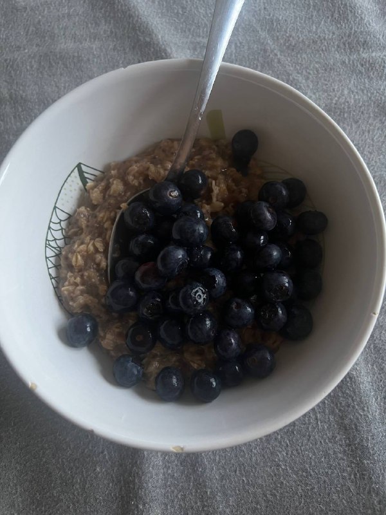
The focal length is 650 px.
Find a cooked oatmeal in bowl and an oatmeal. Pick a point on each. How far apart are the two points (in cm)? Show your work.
Cooked oatmeal in bowl: pixel (212, 208), depth ≈ 28.7 cm
Oatmeal: pixel (98, 235), depth ≈ 28.8 cm
Difference in the image plane ≈ 5.2 cm
Depth difference = 28.8 - 28.7 = 0.1 cm
Distance = sqrt(difference in the image plane^2 + depth difference^2) = sqrt(5.2^2 + 0.1^2) = 5.2 cm
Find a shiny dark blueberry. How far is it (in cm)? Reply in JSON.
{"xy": [244, 147], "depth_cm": 29.2}
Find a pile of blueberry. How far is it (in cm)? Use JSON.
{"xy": [206, 273], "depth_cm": 27.1}
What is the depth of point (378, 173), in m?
0.312
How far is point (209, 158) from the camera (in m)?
0.293
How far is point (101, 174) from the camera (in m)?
0.300
